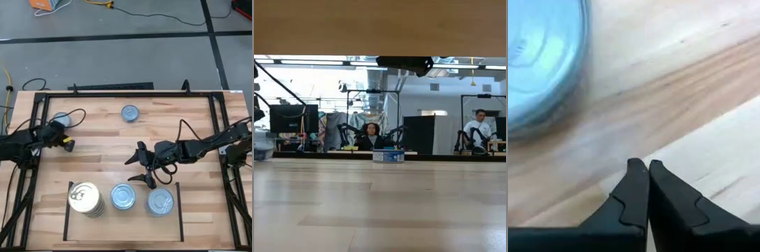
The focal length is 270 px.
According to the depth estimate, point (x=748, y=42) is 6.1 inches from the camera.
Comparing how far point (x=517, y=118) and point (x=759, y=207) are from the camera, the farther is point (x=759, y=207).
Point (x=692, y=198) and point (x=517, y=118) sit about 2.8 inches from each other.
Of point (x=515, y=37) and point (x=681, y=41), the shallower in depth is point (x=515, y=37).
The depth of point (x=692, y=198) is 2.9 inches.
